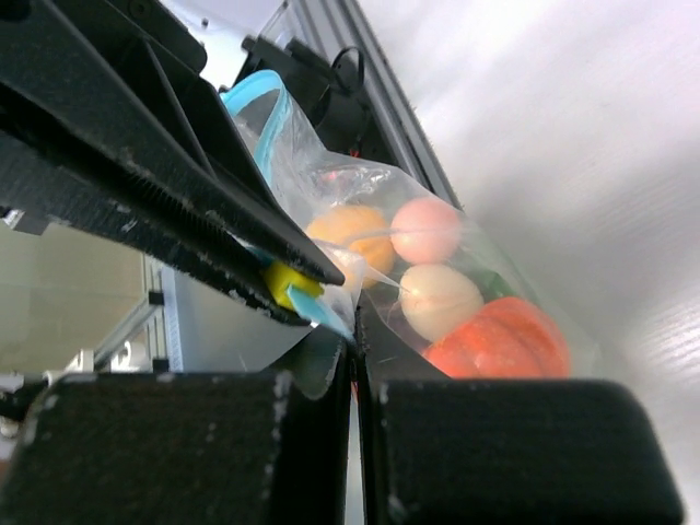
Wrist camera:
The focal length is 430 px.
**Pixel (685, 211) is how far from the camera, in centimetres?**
Approx. 26.3 cm.

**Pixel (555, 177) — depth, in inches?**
Approx. 12.6 in.

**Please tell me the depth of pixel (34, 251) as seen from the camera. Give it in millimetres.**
Approx. 1404 mm.

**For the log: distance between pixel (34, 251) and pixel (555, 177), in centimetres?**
Approx. 162.8 cm.

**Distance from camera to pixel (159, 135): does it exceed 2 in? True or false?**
True.

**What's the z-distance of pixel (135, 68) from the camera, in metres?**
Approx. 0.117 m.

